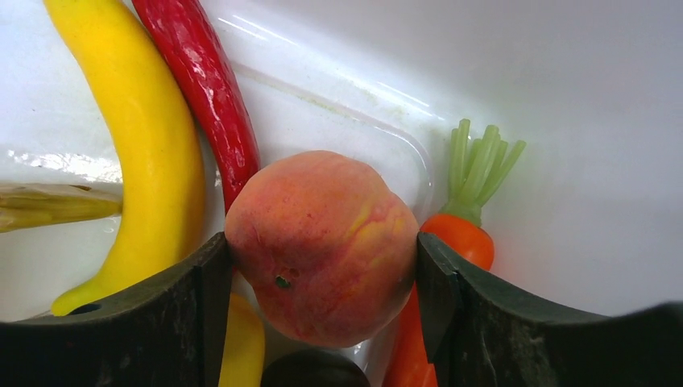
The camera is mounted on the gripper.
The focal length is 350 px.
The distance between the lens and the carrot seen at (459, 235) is 6.7 inches.
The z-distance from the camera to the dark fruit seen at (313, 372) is 6.3 inches.
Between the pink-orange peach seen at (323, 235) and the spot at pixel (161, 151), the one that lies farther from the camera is the spot at pixel (161, 151).
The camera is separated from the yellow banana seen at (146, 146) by 5.4 inches.
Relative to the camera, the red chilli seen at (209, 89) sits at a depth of 5.9 inches.
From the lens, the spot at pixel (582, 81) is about 5.1 inches away.
